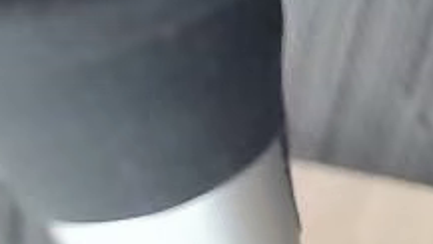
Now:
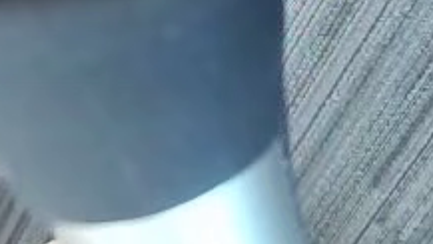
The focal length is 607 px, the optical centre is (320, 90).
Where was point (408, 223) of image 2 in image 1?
out of view
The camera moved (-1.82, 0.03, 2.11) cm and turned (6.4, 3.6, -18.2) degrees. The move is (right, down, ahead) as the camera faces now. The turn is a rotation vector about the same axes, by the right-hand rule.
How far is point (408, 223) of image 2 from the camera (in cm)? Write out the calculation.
In image 1: out of view, so can't triangulate
Estimated depth ≈ 65.0 cm
